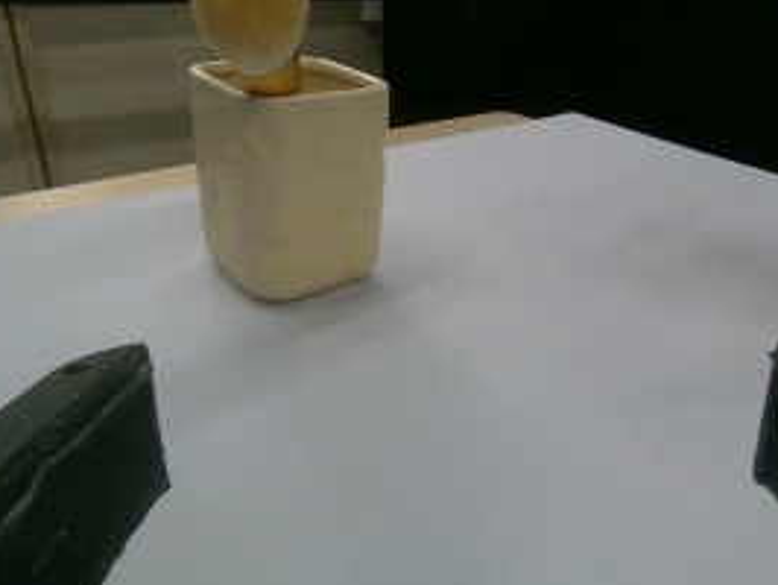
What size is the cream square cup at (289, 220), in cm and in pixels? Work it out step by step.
Physical size ≈ 10.2 cm
Opposite edges: (289, 97), (289, 299)
Size in the image = 299 - 97 = 202 px
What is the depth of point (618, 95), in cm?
124.1
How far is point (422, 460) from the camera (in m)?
0.249
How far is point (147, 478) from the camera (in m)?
0.086
